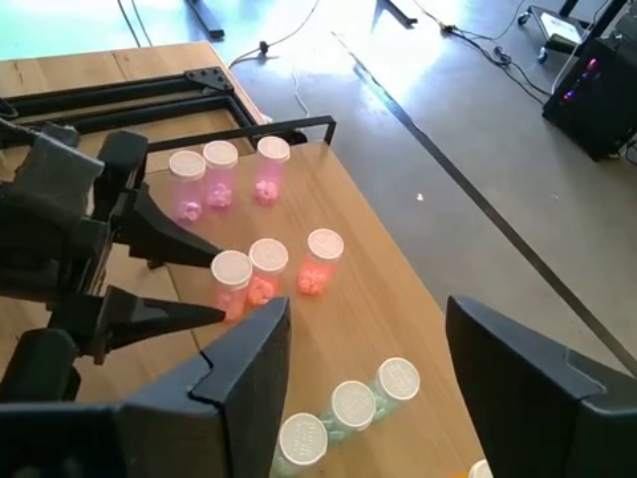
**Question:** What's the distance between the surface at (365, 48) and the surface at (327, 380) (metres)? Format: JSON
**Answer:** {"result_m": 2.510}

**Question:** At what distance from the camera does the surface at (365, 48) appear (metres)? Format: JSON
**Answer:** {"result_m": 2.494}

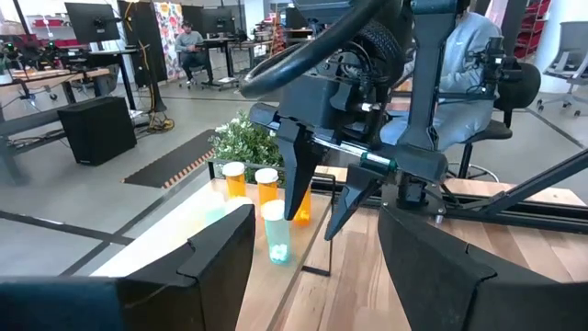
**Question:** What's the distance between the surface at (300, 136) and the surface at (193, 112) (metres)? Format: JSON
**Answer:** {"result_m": 4.705}

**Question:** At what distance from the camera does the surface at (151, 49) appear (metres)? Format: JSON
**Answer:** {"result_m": 4.519}

